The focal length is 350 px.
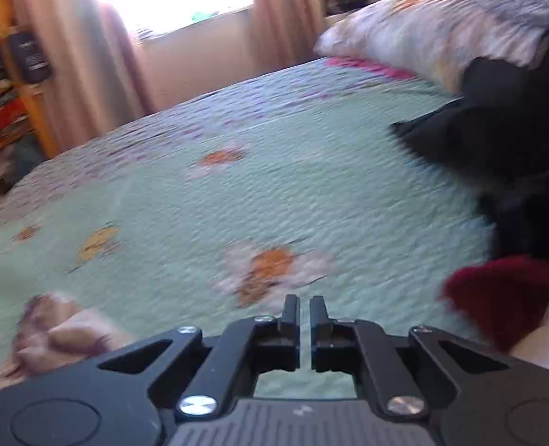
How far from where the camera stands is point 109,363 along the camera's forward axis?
0.232ft

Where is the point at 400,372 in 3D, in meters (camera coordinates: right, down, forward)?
(0.026, 0.032, 0.066)

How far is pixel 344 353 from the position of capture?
90mm

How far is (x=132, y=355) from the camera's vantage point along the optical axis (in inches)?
3.01

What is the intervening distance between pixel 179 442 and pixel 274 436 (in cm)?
1.6

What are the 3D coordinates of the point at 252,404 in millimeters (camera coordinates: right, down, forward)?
(-5, 33, 59)

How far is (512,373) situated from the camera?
0.057 meters

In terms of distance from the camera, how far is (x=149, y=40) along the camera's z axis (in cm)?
210.1

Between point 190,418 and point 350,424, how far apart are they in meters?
0.028

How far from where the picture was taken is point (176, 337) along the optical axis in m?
0.084

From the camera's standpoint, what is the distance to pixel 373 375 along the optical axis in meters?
0.066

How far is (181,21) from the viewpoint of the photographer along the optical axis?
2.135m

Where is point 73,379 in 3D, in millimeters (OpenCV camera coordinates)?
(-43, 33, 60)

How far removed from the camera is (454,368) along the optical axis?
0.064 meters

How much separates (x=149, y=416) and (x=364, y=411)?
0.038 m
